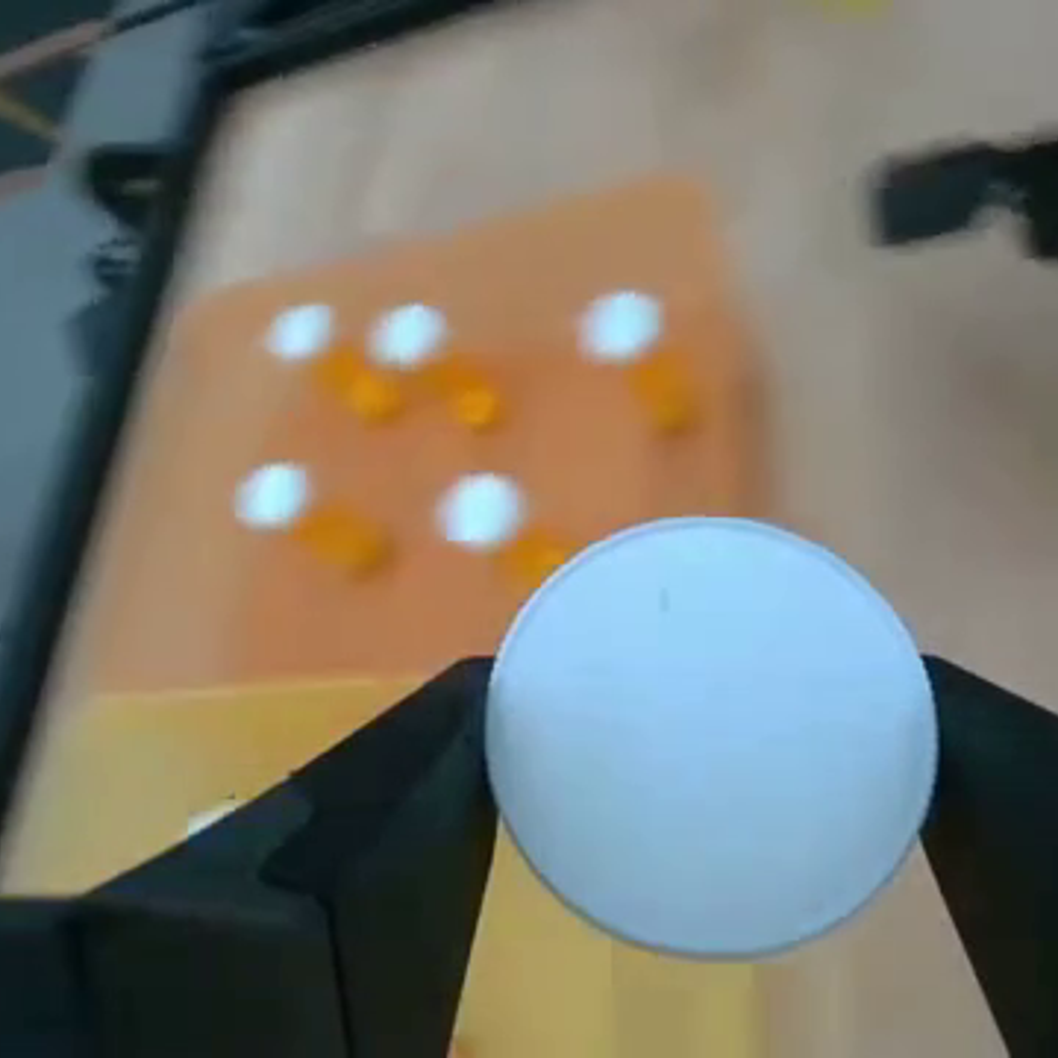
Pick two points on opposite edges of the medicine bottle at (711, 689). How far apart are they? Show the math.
Real size ≈ 4.3 cm
Edge pixels: (711, 518), (711, 959)
Size in the image = 959 - 518 = 441 px
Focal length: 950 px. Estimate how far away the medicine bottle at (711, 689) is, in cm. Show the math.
Distance = focal length · real size / size in the image = 950 · 4.3 / 441 = 9.3 cm
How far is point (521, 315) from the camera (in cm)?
40.8
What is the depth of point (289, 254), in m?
0.51
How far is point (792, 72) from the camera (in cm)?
42.9
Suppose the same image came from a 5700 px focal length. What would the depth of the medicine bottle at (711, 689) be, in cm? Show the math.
Distance = focal length · real size / size in the image = 5700 · 4.3 / 441 = 55.6 cm
